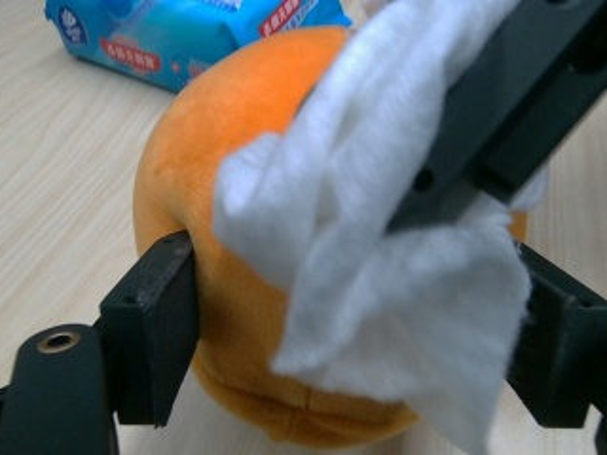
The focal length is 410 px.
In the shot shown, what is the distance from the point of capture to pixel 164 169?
0.087m

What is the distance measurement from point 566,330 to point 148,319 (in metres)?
0.065

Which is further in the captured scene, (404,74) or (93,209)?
(93,209)

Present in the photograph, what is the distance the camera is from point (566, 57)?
0.157ft

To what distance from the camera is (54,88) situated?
311 mm

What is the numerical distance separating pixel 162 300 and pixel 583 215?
0.214m

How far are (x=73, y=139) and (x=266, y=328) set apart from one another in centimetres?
24.9

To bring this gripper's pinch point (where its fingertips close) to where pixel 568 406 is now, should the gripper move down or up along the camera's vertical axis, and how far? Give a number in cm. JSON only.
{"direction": "down", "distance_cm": 2.2}

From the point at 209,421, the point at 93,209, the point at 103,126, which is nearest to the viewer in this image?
the point at 209,421

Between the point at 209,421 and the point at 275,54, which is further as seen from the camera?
the point at 209,421

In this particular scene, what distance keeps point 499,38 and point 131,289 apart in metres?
0.064

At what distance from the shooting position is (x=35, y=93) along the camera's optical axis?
0.307m

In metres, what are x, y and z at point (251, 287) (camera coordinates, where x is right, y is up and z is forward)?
(-0.010, -0.011, 0.078)

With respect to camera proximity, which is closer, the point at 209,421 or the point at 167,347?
the point at 167,347

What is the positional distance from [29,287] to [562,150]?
0.292 meters

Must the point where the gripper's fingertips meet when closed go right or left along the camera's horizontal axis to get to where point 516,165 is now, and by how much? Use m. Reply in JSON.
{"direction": "right", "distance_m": 0.019}

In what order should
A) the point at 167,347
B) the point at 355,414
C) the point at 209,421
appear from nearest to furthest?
the point at 167,347
the point at 355,414
the point at 209,421

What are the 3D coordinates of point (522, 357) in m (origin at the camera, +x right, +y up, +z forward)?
(0.040, -0.024, 0.075)

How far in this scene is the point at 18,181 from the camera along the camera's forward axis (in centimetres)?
24.4

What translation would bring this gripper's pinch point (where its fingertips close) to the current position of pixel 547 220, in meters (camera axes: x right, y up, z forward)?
(0.112, 0.011, 0.090)

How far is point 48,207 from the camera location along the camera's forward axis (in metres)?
0.228

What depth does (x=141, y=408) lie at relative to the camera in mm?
67

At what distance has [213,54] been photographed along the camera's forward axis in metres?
0.245

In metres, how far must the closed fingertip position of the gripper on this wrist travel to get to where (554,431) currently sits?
0.106

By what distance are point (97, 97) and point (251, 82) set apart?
0.878ft

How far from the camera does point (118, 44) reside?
0.941 feet

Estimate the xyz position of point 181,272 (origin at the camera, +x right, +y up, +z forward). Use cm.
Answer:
(-2.3, -0.8, 7.6)
